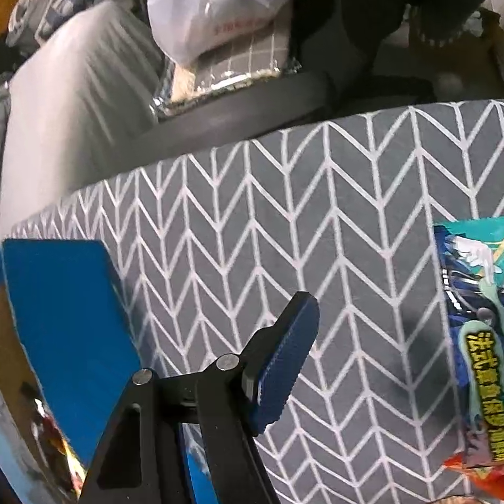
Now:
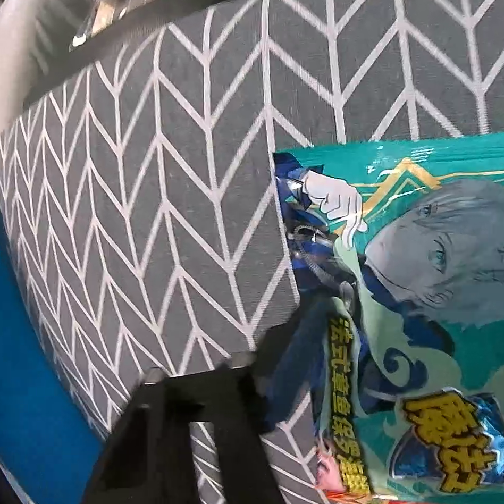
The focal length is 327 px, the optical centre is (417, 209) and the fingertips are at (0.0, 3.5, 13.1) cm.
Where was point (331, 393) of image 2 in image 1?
[477, 387]
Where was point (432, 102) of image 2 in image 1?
out of view
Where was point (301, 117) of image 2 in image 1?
[448, 202]
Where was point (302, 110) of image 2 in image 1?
[448, 198]
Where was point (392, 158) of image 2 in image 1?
out of view
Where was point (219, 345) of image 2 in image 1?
[377, 361]
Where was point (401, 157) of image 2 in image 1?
out of view
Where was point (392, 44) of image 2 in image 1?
[501, 155]
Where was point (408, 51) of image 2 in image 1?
out of view
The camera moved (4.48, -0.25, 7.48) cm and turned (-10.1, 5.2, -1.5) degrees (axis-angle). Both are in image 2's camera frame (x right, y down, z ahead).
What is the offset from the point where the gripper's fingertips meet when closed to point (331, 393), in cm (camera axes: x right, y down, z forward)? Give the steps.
Same point in image 1: (477, 387)
Lens distortion: too large to triangulate
Depth by eye ~ 9.5 cm
Right of the camera ~ -2.9 cm
Down from the camera ~ 6.3 cm
Offset = (right, down, depth) - fingertips = (-2.9, 6.3, 9.5) - (0.0, 3.5, 13.1) = (-2.9, 2.8, -3.6) cm
Would the fingertips close on that exact spot? maybe
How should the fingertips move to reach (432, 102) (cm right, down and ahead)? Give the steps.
Same point in image 1: out of view, so can't triangulate
Depth by eye ~ 11.8 cm
Right of the camera = (x - centre x) * depth / focal length = (432 - 417) * 11.8 / 327 = 0.5 cm
Down from the camera = (y - centre y) * depth / focal length = (102 - 209) * 11.8 / 327 = -3.9 cm
Offset = (right, down, depth) - fingertips = (0.5, -3.9, 11.8) - (0.0, 3.5, 13.1) = (0.5, -7.4, -1.3) cm
Would the fingertips close on that exact spot? no
